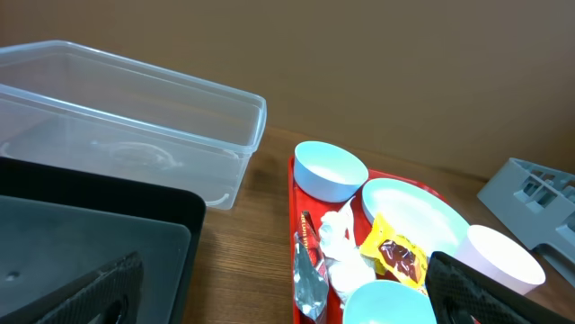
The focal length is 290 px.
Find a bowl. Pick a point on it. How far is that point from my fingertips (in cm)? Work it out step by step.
Where the fingertips would meet: at (284, 266), depth ≈ 9.5 cm
Bowl: at (328, 181), depth ≈ 40.5 cm
Ahead = object depth − fingertip depth = 40.5 − 9.5 = 31.0 cm
Right of the fingertips ≈ 5.7 cm
Down from the fingertips ≈ -0.9 cm
Distance = √(ahead² + right² + down²) = √(31.0² + 5.7² + (-0.9)²) = 31.5 cm
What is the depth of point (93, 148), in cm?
30.8
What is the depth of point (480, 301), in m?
0.069
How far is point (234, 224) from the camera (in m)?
0.348
